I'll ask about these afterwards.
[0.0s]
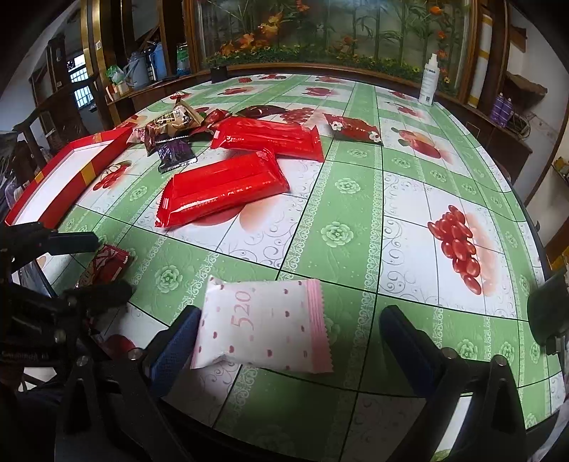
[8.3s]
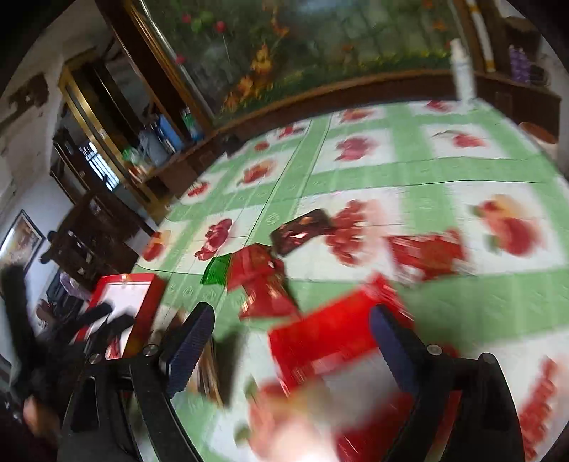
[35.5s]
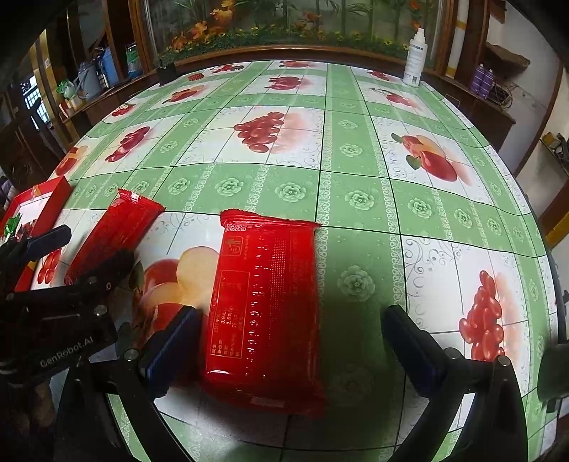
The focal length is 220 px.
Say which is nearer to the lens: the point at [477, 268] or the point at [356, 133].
the point at [477, 268]
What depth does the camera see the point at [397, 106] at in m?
0.269 m
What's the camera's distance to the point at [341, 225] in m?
0.143 m
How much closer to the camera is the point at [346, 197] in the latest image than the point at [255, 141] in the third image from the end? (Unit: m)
0.057 m
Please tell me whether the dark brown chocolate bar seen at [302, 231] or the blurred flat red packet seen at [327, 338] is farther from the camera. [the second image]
the dark brown chocolate bar
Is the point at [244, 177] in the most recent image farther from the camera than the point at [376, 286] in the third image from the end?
yes
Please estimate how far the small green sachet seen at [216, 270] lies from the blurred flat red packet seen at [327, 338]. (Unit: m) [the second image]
0.170 m
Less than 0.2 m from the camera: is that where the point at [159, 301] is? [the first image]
yes
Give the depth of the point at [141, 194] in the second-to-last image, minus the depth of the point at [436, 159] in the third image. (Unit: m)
1.671 m
